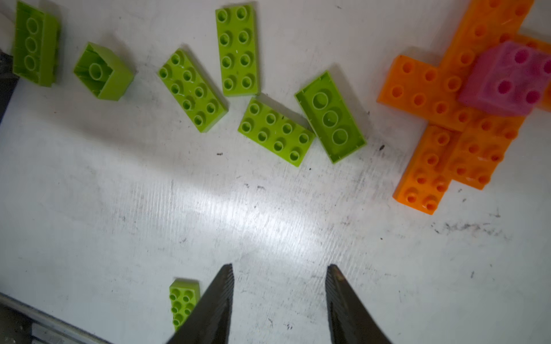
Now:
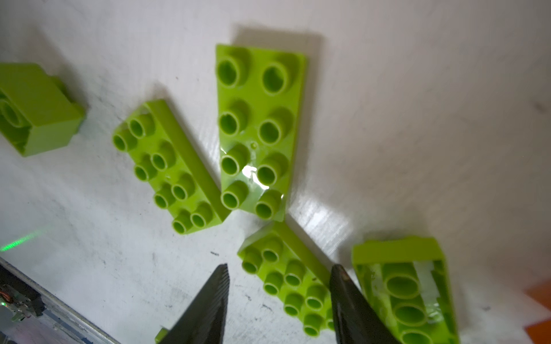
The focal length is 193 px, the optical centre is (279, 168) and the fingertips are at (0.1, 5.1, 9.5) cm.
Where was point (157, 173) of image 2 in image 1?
[184, 87]
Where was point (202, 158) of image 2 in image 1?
[209, 79]
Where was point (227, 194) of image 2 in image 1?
[226, 84]
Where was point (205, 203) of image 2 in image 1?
[213, 99]
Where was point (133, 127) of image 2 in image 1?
[172, 60]
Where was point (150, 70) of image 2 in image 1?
[178, 38]
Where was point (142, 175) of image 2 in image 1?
[175, 91]
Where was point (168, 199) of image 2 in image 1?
[191, 101]
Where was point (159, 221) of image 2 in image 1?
[179, 144]
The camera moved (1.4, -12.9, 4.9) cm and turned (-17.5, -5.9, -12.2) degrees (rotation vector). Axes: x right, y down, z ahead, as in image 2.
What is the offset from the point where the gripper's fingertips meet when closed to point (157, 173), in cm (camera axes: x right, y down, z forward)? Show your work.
Match in image 1: (184, 87)
Lens distortion: small
Without the rotation = (184, 87) rotated by (17.5, 5.9, 12.2) degrees = (219, -10)
Disparity in y = -10 - 173 = -183 px
Pixels from centre = -10 - 168 = -178 px
Depth = (focal length * move down - pixels from centre * move ahead) / disparity = (193 * (-12.9) - (-178) * 4.9) / (-183) = (-2489.7 - (-872.2)) / (-183) = -1617.5 / (-183) = 8.8 cm
Right of the camera = (x - centre x) * depth / focal length = (157 - 279) * 8.8 / 193 = -5.6 cm
Down from the camera = (y - centre y) * depth / focal length = (173 - 168) * 8.8 / 193 = 0.2 cm
From the fingertips = (right, down, depth) - fingertips = (-5.6, 0.2, 8.8) - (0.1, 5.1, 9.5) = (-5.7, -4.9, -0.7) cm
Would the fingertips close on that exact spot? no
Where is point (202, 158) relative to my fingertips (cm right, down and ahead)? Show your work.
Match in image 1: (209, 79)
Lens distortion: small
Without the rotation = (209, 79) rotated by (17.5, 5.9, 12.2) degrees = (248, -17)
Disparity in y = -17 - 158 = -175 px
Pixels from centre = -17 - 168 = -185 px
Depth = (focal length * move down - pixels from centre * move ahead) / disparity = (193 * (-12.9) - (-185) * 4.9) / (-175) = (-2489.7 - (-906.5)) / (-175) = -1583.2 / (-175) = 9.0 cm
Right of the camera = (x - centre x) * depth / focal length = (202 - 279) * 9.0 / 193 = -3.6 cm
Down from the camera = (y - centre y) * depth / focal length = (158 - 168) * 9.0 / 193 = -0.5 cm
From the fingertips = (right, down, depth) - fingertips = (-3.6, -0.5, 9.0) - (0.1, 5.1, 9.5) = (-3.7, -5.6, -0.5) cm
Would the fingertips close on that exact spot? no
